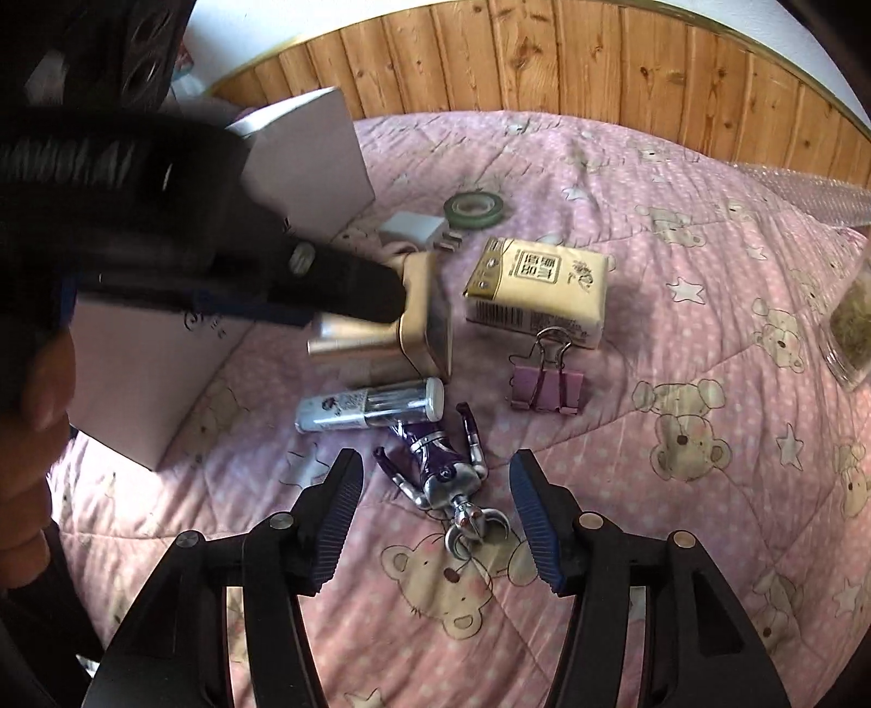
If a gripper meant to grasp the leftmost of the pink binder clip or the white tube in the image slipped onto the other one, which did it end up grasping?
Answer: the pink binder clip
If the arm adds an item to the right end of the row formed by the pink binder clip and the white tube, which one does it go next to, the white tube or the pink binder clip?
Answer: the pink binder clip
